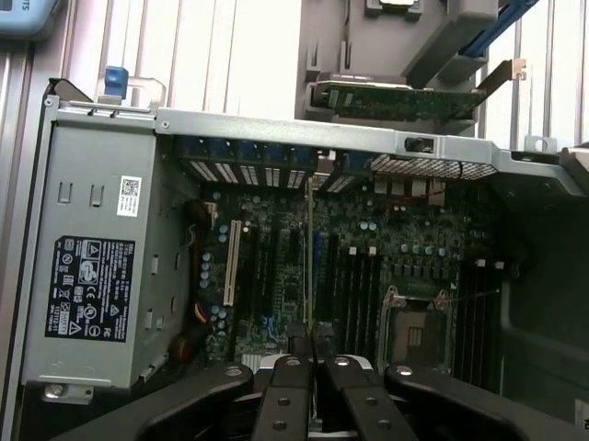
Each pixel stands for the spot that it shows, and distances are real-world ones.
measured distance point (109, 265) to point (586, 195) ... 33.4 cm
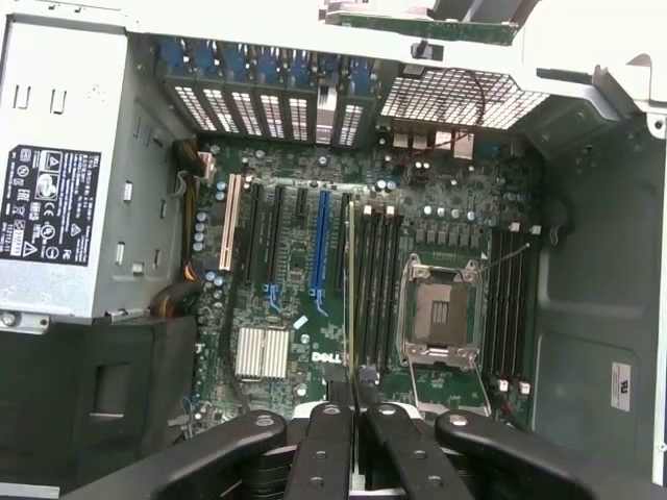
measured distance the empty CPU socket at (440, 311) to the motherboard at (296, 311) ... 13.2 cm
